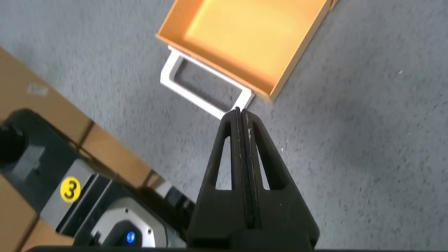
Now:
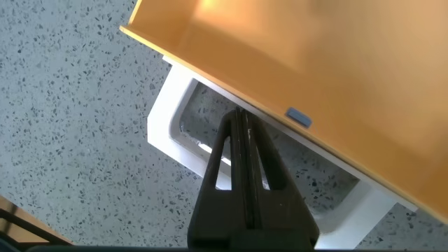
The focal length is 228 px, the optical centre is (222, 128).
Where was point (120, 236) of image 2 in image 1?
[139, 131]
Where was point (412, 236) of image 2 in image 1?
[273, 122]
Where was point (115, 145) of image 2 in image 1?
[145, 85]
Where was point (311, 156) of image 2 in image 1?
[229, 86]
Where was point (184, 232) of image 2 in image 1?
[170, 127]
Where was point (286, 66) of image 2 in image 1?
[218, 46]
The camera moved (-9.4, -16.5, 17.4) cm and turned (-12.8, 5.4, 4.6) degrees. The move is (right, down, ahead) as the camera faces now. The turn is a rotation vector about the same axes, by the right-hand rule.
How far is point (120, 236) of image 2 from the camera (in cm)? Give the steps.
Match in image 1: (139, 131)
Lens distortion: small
Corrected for the turn = (139, 131) rotated by (12.8, -5.4, -4.6) degrees = (110, 86)
Shift in y = 86 - 236 = -150 px
Pixels from centre = 86 - 128 = -42 px
Depth = (focal length * move down - pixels from centre * move ahead) / shift = (228 * (-16.5) - (-42) * 17.4) / (-150) = (-3762 - (-730.8)) / (-150) = -3031.2 / (-150) = 20.2 cm
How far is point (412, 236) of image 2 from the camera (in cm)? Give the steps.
Match in image 1: (273, 122)
Lens distortion: small
Corrected for the turn = (273, 122) rotated by (12.8, -5.4, -4.6) degrees = (249, 67)
Shift in y = 67 - 236 = -169 px
Pixels from centre = 67 - 128 = -61 px
Depth = (focal length * move down - pixels from centre * move ahead) / shift = (228 * (-16.5) - (-61) * 17.4) / (-169) = (-3762 - (-1061.4)) / (-169) = -2700.6 / (-169) = 16.0 cm
